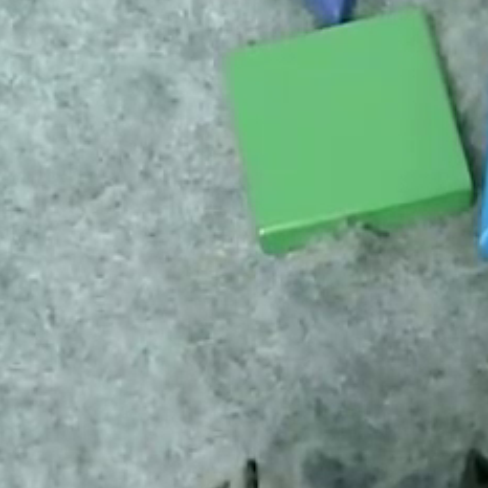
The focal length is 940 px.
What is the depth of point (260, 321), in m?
0.159
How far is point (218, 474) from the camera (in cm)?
15.4
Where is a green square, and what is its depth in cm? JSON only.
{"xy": [344, 109], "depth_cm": 15.5}
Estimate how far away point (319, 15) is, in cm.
16.3
